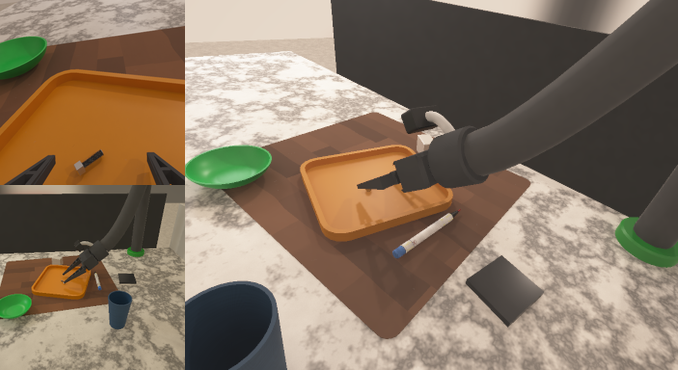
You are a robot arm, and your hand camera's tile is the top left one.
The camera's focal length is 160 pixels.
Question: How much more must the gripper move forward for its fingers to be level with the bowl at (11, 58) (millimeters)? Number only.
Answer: 183

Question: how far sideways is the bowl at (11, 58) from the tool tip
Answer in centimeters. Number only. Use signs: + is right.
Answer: -17.4

